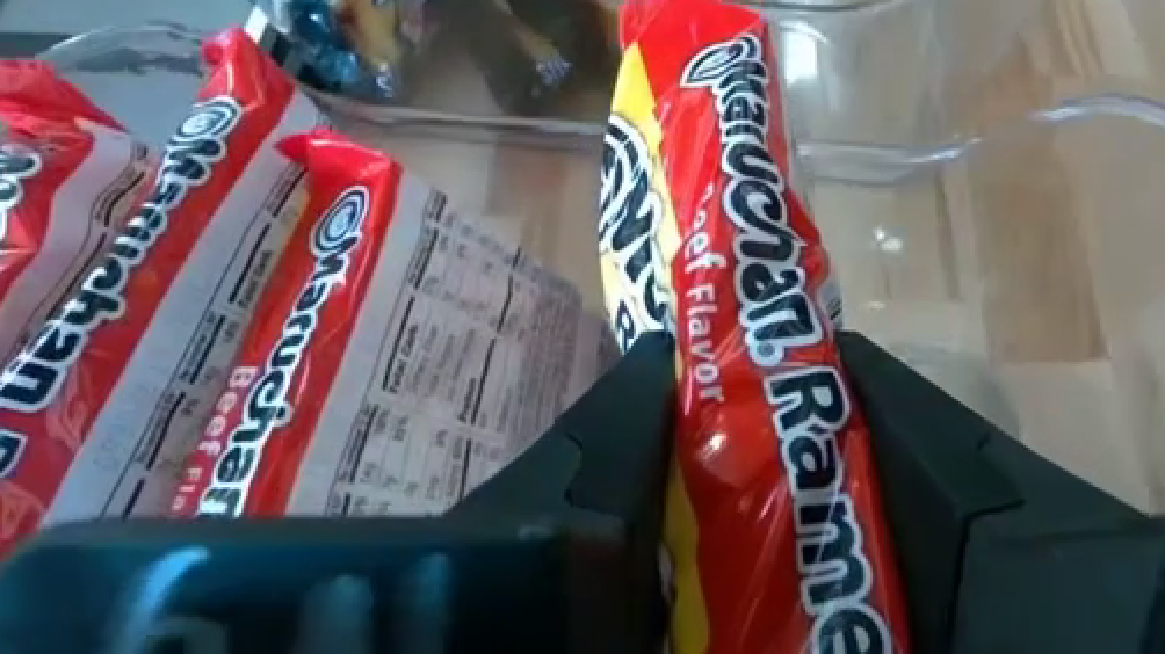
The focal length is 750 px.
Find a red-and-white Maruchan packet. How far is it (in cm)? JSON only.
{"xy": [68, 448], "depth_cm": 11.8}
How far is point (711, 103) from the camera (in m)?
0.11
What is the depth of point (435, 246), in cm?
14.7
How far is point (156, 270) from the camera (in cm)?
13.2
